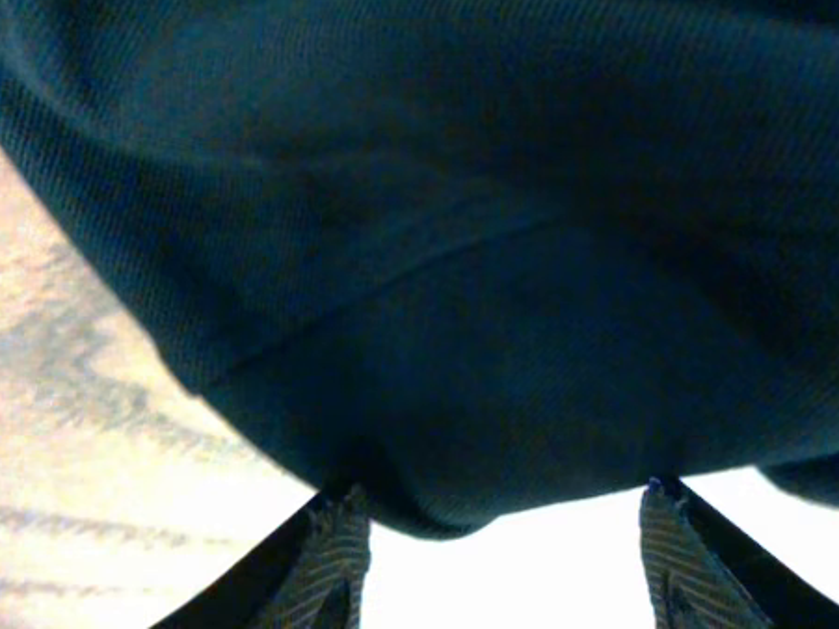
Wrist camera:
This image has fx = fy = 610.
Which way and how far, horizontally and vertically, to line the fingers up with the navy garment @ 428,285? No need to be exact. Reply in plain English.
Answer: The horizontal and vertical correction to target the navy garment @ 428,285 is 12 mm to the left and 29 mm up.
How far does the hand need to go straight ahead to be even with the navy garment @ 428,285? No need to be exact. Reply in plain English.
Answer: The along-axis distance from the fingertips to the navy garment @ 428,285 works out to 21 mm.
